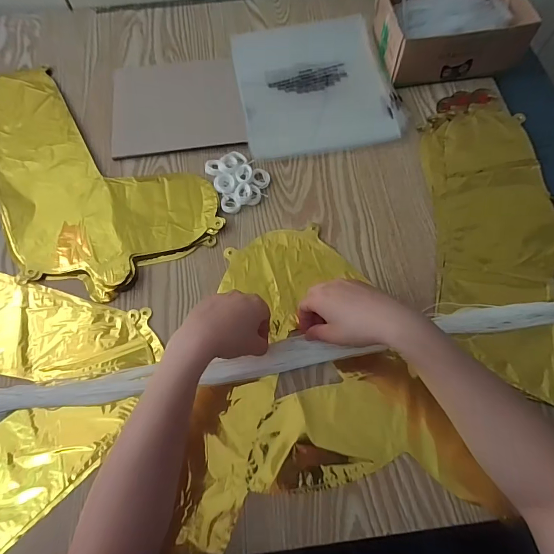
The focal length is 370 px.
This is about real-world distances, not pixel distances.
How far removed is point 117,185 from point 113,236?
79mm

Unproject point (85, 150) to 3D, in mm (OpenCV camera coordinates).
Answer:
(-269, -175, 525)

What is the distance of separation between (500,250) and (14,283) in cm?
58.6

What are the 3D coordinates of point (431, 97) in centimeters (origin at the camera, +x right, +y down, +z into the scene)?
(22.2, -25.8, 55.7)

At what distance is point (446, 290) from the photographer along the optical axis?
43.7 cm

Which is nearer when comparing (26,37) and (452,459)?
(452,459)

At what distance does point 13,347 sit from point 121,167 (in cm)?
26.8

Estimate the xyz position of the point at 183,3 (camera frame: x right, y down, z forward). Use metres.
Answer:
(-0.160, -0.460, 0.652)

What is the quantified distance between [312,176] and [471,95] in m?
0.27

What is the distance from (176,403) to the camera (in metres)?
0.30

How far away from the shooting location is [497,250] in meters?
0.45

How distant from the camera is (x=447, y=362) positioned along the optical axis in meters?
0.33

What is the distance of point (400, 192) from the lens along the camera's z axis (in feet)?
1.62

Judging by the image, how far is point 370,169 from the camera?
509mm

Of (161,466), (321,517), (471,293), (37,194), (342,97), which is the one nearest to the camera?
(161,466)

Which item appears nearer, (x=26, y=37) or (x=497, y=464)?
(x=497, y=464)

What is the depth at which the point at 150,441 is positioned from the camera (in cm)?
29.2

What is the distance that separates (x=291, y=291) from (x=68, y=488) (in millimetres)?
309

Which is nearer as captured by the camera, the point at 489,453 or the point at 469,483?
the point at 489,453

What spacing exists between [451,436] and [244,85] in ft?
1.73

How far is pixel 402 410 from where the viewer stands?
385 millimetres

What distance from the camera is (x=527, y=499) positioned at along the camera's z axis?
30.5 centimetres

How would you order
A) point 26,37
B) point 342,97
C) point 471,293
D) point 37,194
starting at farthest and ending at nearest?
point 26,37 > point 342,97 > point 37,194 > point 471,293
